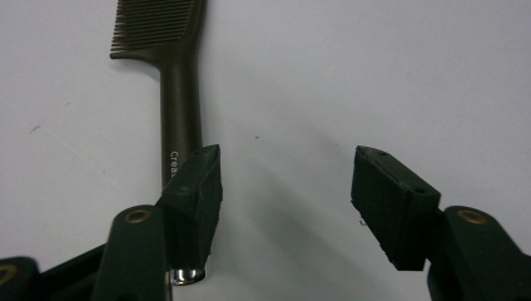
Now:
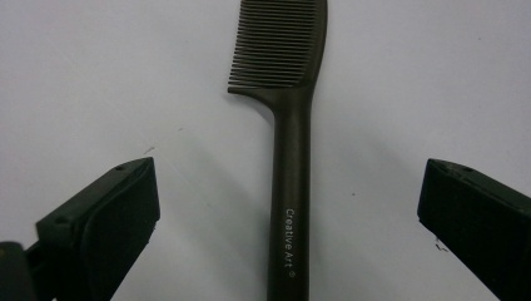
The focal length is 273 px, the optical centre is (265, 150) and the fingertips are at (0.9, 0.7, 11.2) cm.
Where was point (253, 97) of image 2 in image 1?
[137, 58]
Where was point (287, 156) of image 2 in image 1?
[171, 103]
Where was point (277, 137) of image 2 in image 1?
[162, 89]
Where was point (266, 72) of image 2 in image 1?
[147, 33]
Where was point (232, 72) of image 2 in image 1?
[114, 39]
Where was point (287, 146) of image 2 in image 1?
[170, 94]
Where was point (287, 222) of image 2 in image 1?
[172, 165]
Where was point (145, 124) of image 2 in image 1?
[29, 105]
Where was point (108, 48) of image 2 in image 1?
out of view
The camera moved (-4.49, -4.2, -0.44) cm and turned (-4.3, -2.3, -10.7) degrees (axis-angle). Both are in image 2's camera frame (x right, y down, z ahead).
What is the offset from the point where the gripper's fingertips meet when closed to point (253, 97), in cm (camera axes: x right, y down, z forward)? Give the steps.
Same point in image 1: (137, 58)
Lens distortion: small
With the camera's turn undone = (137, 58) rotated by (4.3, 2.3, 10.7) degrees = (168, 15)
Parallax in x = 168 − 253 = -85 px
Pixels from centre = 168 − 265 = -97 px
Depth = (focal length × move right − pixels from centre × move ahead) ÷ parallax = (273 × (-4.49) − (-97) × (-0.44)) ÷ (-85) = (-1225.77 − 42.68) ÷ (-85) = -1268.45 ÷ (-85) = 14.9 cm
Right of the camera = (x − centre x) × depth ÷ focal length = (253 − 265) × 14.9 ÷ 273 = -0.7 cm
Down from the camera = (y − centre y) × depth ÷ focal length = (97 − 150) × 14.9 ÷ 273 = -2.9 cm
From the fingertips = (right, down, depth) − fingertips = (-0.7, -2.9, 14.9) − (0.9, 0.7, 11.2) = (-1.6, -3.6, 3.7) cm
Between the fingers? no
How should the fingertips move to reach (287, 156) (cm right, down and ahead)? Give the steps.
Same point in image 1: (171, 103)
Lens distortion: small
With the camera's turn undone = (171, 103) rotated by (4.3, 2.3, 10.7) degrees = (194, 67)
Parallax in x = 194 − 287 = -93 px
Pixels from centre = 194 − 265 = -71 px
Depth = (focal length × move right − pixels from centre × move ahead) ÷ parallax = (273 × (-4.49) − (-71) × (-0.44)) ÷ (-93) = (-1225.77 − 31.24) ÷ (-93) = -1257.01 ÷ (-93) = 13.5 cm
Right of the camera = (x − centre x) × depth ÷ focal length = (287 − 265) × 13.5 ÷ 273 = 1.1 cm
Down from the camera = (y − centre y) × depth ÷ focal length = (156 − 150) × 13.5 ÷ 273 = 0.3 cm
From the fingertips = (right, down, depth) − fingertips = (1.1, 0.3, 13.5) − (0.9, 0.7, 11.2) = (0.2, -0.4, 2.3) cm
Between the fingers? no
